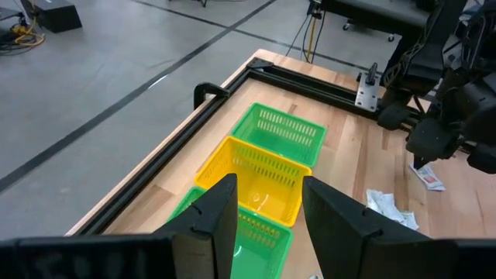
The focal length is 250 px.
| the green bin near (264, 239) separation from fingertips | 268 millimeters |
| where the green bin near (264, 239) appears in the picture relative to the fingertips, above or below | below |
